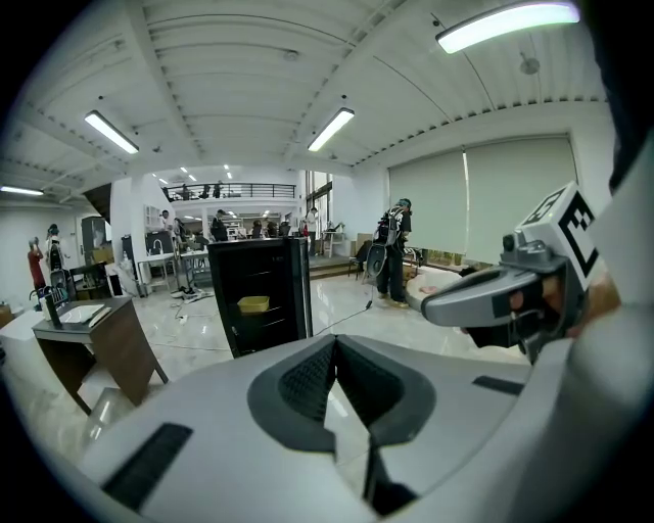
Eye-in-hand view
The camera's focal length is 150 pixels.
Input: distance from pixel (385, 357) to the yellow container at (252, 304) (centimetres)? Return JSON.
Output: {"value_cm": 82.7}
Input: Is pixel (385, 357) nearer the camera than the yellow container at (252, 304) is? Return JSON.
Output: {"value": true}
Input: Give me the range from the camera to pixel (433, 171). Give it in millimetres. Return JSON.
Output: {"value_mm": 2380}
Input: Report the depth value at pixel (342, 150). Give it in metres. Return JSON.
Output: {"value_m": 3.069}
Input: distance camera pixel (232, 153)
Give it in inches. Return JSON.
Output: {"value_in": 103.9}
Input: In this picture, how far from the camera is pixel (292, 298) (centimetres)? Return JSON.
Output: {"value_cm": 78.4}
